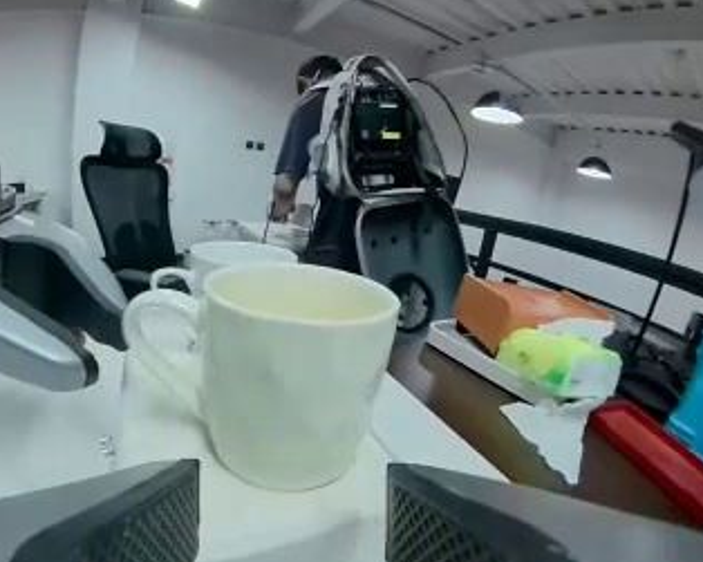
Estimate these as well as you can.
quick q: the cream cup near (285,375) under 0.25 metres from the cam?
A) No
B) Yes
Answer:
B)
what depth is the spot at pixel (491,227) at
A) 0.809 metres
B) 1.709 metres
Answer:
B)
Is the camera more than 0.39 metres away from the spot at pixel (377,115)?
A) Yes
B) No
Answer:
A)
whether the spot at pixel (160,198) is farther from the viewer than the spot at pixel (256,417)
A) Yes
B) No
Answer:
A)
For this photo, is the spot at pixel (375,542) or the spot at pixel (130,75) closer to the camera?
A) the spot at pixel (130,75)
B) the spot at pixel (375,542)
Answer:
B)
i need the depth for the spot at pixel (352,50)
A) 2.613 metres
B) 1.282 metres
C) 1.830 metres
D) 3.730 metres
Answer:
D)
